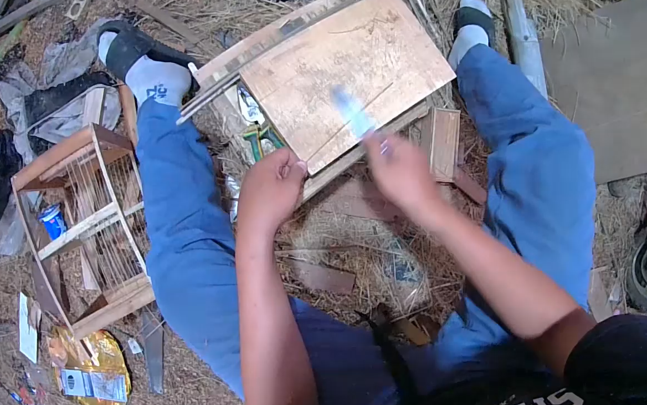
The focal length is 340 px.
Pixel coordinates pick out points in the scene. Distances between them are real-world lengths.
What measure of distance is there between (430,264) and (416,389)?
43.0 cm

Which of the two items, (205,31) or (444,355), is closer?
(444,355)

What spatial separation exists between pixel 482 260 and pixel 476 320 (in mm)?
132

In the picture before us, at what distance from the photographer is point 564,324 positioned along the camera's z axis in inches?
11.96

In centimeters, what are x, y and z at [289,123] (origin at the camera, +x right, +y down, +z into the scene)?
(-5.0, -11.0, 47.0)

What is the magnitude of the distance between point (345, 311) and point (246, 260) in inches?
17.61

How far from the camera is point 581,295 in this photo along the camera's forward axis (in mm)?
387

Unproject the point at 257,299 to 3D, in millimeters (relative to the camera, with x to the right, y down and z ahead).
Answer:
(-77, 105, 364)

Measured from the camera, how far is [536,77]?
72.3 centimetres

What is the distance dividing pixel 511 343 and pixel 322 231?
1.473 ft

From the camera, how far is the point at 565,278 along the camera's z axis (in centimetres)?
37.9

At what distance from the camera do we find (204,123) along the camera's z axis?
73.2 centimetres

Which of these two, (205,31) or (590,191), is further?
(205,31)

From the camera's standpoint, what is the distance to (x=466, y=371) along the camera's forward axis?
1.219 ft

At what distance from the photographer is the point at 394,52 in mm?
489

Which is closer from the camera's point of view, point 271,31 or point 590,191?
point 590,191

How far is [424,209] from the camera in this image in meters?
0.41

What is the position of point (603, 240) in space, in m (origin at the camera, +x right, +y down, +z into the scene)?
(0.961, 0.125, 0.886)

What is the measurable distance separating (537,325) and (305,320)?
0.32 meters

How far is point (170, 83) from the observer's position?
24.48 inches

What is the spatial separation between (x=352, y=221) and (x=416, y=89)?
0.33 m

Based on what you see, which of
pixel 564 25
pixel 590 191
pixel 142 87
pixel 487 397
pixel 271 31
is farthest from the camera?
pixel 564 25

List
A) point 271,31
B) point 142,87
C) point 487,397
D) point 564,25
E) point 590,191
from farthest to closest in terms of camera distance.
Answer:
1. point 564,25
2. point 142,87
3. point 271,31
4. point 590,191
5. point 487,397
